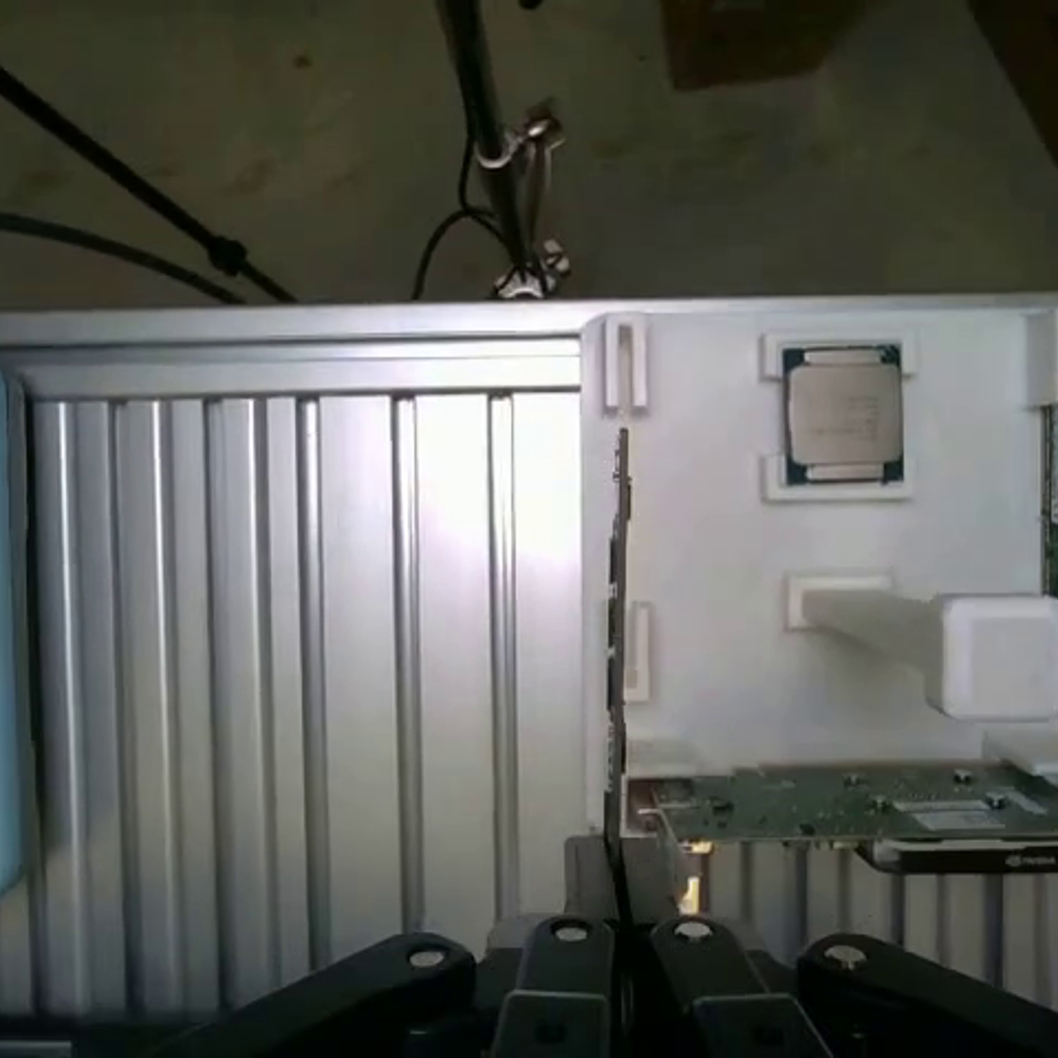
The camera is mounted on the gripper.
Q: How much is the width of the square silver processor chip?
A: 44 millimeters
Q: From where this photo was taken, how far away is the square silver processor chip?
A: 326 millimeters
